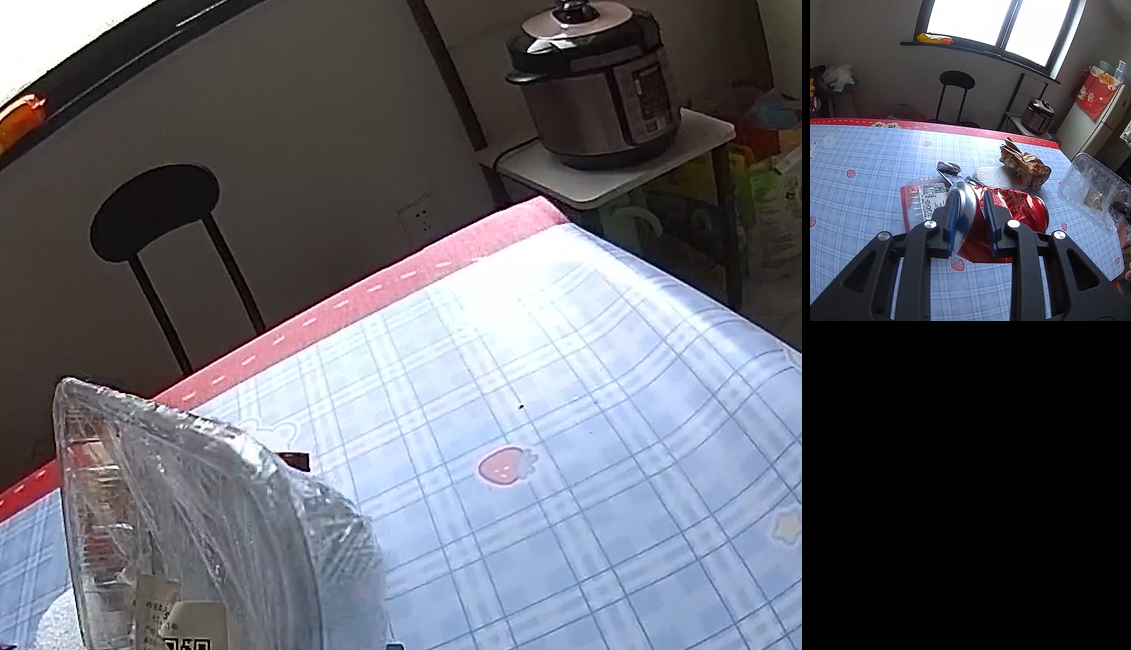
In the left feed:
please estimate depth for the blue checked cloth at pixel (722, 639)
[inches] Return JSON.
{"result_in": 8.6}
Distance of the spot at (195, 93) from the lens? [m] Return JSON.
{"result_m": 1.150}
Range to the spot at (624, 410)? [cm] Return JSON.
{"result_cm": 33.1}
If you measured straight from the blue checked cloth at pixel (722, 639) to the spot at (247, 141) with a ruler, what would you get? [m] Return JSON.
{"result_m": 1.185}
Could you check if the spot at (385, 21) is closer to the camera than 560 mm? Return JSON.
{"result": false}
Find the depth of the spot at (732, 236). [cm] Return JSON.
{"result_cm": 127.7}
